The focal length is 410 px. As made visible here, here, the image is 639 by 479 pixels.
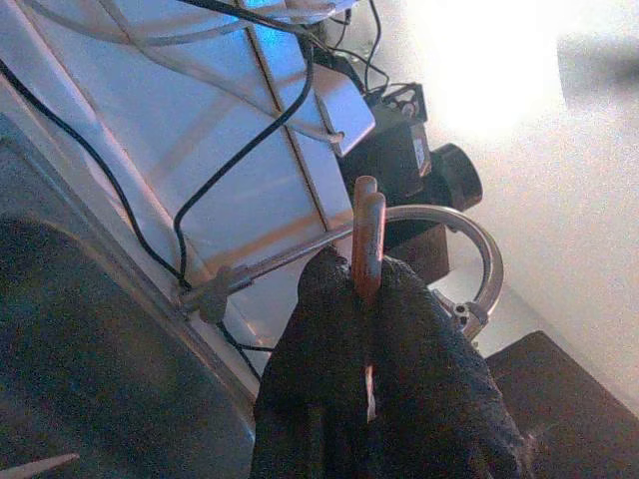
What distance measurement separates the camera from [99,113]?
0.367 metres

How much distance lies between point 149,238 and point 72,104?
0.149 metres

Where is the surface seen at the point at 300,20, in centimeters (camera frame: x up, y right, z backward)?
(19.2, -1.8, -35.2)

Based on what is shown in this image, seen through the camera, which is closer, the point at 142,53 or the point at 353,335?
the point at 353,335

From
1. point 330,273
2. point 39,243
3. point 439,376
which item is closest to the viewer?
point 439,376

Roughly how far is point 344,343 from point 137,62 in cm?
37.2

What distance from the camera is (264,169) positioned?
0.439 meters

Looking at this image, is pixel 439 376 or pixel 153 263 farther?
pixel 153 263

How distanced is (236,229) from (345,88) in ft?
0.660

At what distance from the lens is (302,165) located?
452mm

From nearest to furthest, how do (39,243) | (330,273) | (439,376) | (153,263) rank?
(439,376) < (330,273) < (39,243) < (153,263)

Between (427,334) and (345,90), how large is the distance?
15.12 inches

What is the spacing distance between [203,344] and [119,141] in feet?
0.801

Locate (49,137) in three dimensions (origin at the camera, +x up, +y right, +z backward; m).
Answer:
(0.084, -0.222, -0.328)

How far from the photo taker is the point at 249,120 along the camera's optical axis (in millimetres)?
401

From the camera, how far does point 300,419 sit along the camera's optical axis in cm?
6.0

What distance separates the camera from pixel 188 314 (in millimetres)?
461

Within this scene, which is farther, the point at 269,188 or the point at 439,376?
the point at 269,188

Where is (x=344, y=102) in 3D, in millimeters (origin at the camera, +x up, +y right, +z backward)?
(142, 25, -415)

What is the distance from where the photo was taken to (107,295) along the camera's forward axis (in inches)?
14.73

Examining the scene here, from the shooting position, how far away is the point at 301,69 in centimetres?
38.5

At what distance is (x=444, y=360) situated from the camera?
0.063 metres

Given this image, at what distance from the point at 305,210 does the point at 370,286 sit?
411mm
